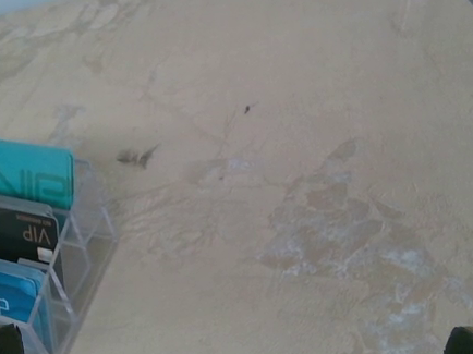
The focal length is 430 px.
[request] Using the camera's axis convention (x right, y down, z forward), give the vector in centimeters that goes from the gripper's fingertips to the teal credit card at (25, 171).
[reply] -12.9, -4.6, 17.8
